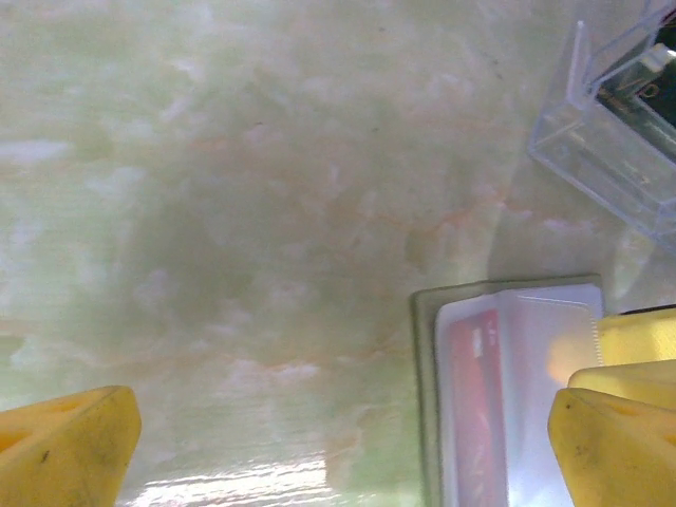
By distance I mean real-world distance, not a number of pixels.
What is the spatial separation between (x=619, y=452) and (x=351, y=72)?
164 mm

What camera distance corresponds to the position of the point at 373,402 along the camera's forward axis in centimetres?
17.6

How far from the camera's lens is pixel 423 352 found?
0.609ft

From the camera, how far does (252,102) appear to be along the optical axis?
0.166 meters

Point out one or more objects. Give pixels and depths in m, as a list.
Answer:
- table (264, 211): 0.165 m

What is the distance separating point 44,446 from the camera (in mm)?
66

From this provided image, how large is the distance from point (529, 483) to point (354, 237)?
150 mm

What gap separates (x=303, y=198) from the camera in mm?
171

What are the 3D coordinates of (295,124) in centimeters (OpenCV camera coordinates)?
(-1.8, -5.3, 17.1)

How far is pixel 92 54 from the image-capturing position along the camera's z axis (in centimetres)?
14.7

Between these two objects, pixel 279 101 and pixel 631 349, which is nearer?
pixel 631 349

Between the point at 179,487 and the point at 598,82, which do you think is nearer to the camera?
the point at 179,487

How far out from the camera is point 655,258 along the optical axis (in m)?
0.242

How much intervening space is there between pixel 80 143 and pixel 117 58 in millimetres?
34

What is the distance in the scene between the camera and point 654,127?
0.201m

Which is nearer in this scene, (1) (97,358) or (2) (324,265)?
(1) (97,358)

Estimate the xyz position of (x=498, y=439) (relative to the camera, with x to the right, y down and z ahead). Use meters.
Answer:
(0.076, 0.089, 0.196)

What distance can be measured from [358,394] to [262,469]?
0.047 metres
